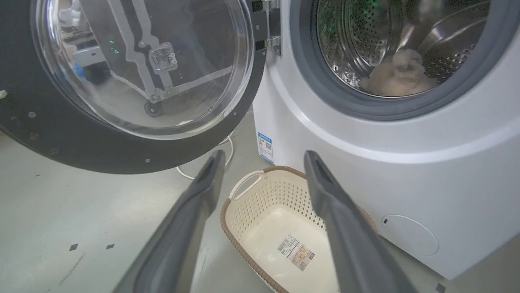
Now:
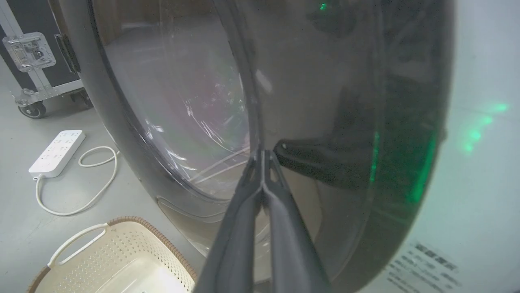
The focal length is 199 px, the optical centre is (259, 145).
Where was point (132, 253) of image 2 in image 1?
[271, 205]
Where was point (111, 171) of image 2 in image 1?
[231, 149]
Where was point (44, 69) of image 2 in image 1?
[170, 72]
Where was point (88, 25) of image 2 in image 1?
out of view
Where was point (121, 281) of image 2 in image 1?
[265, 227]
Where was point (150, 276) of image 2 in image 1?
[289, 224]
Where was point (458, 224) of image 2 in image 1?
out of view
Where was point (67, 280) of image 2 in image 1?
[235, 215]
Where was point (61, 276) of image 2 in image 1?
[233, 210]
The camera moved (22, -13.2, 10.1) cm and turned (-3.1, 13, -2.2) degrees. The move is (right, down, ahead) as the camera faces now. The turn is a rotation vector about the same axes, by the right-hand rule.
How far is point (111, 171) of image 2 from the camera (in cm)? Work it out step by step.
Same point in image 1: (231, 149)
Lens distortion: small
Corrected for the turn = (231, 149) rotated by (3.1, -13, 2.2) degrees = (183, 136)
Shift in x = 183 - 111 = 72 px
Pixels from centre = 183 - 259 = -76 px
Depth = (focal length * move right - pixels from centre * move ahead) / shift = (199 * 22 - (-76) * 10.1) / 72 = (4378 - (-767.6)) / 72 = 5145.6 / 72 = 71.5 cm
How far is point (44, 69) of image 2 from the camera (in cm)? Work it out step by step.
Same point in image 1: (170, 72)
Lens distortion: too large to triangulate
Depth by eye ≈ 74.4 cm
